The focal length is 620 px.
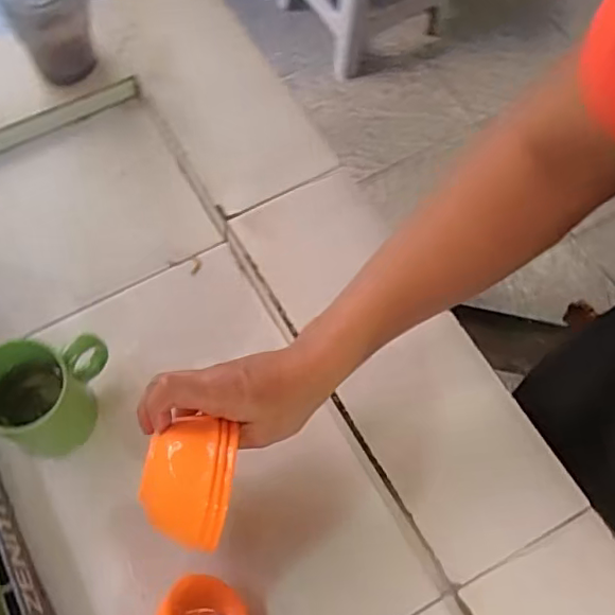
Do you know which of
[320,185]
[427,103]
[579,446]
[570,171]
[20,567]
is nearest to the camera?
[570,171]

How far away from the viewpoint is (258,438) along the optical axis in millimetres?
463

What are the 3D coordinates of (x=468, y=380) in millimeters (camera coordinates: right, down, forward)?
(141, 66, 554)

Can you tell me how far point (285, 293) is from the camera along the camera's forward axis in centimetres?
59.3

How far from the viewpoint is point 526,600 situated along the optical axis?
478 mm

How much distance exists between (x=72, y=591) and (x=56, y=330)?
9.66 inches

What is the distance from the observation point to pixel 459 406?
547 mm

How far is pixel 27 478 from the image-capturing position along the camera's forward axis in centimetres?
51.6

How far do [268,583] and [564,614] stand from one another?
236mm

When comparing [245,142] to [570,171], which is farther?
[245,142]

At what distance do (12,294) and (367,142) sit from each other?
118.7cm

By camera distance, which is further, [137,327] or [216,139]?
[216,139]

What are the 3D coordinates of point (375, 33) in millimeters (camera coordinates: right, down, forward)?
(179, -729, 1788)

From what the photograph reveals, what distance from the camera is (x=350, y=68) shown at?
5.706ft

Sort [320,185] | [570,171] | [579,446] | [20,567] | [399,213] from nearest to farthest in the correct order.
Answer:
[570,171] < [20,567] < [579,446] < [320,185] < [399,213]

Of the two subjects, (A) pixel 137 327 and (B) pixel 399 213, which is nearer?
(A) pixel 137 327

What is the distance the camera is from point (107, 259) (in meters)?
0.640

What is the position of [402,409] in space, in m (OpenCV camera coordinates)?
(0.083, 0.091, 0.545)

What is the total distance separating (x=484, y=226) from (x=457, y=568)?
0.271 m

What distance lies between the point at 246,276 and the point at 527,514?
0.338 metres

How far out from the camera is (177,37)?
27.63 inches

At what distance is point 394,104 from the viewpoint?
1.708m

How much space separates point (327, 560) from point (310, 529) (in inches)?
1.16
